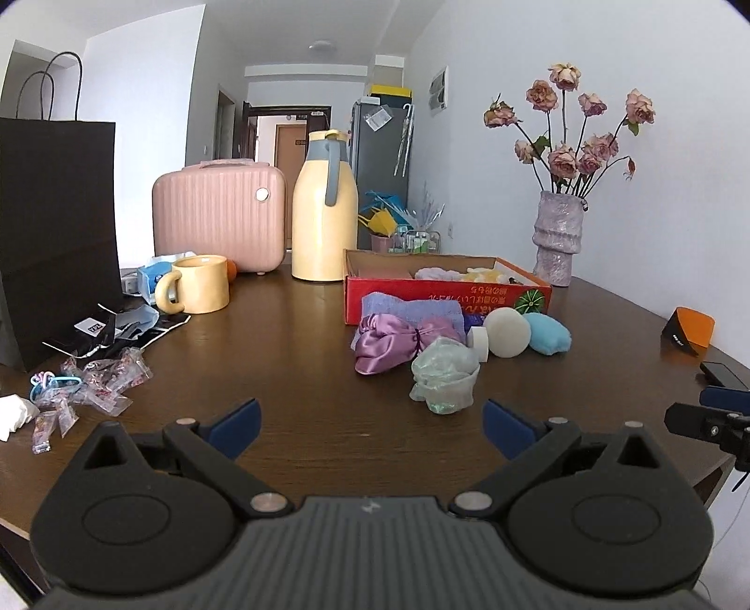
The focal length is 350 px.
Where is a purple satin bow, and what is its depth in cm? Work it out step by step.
Position in the image: (389, 341)
Edges: (354, 351), (442, 317)
Apparent size = sqrt((442 - 354)^2 + (351 - 317)^2) = 94 px
Physical size: about 10.7 cm
Depth = focal length * physical size / apparent size = 350 * 10.7 / 94 = 39.8 cm
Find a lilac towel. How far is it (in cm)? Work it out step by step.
Position in the image: (415, 312)
Edges: (363, 298), (463, 322)
Apparent size = sqrt((463 - 363)^2 + (322 - 298)^2) = 103 px
Physical size: about 13.3 cm
Depth = focal length * physical size / apparent size = 350 * 13.3 / 103 = 45.2 cm
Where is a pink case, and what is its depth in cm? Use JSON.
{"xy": [206, 206], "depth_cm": 64.6}
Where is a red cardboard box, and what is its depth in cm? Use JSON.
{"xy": [532, 295], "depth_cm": 50.5}
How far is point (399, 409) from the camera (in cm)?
31.6
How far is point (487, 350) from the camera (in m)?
0.408
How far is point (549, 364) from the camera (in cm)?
41.1
